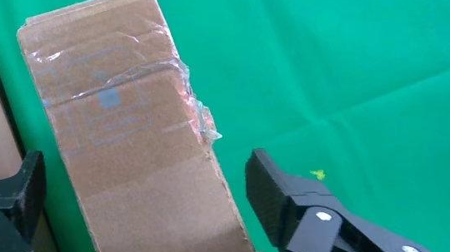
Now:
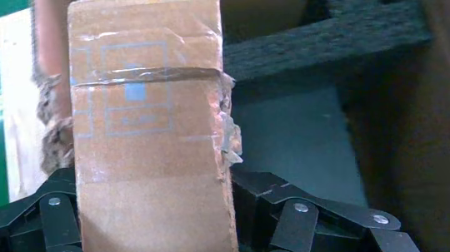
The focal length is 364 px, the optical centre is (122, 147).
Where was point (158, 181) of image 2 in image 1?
moved
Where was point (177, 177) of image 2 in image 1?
moved
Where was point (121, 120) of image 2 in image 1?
moved
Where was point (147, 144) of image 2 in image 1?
moved
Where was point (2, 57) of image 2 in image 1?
out of view
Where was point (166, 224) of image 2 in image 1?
moved
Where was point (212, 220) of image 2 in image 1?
moved
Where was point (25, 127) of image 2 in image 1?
out of view
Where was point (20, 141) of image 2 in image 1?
out of view
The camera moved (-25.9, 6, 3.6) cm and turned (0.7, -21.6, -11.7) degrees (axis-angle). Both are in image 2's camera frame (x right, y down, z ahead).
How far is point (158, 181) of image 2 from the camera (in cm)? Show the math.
In image 1: it moved, so can't triangulate
Estimated depth ≈ 12.1 cm
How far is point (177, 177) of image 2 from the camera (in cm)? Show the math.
In image 1: it moved, so can't triangulate
Estimated depth ≈ 12.1 cm
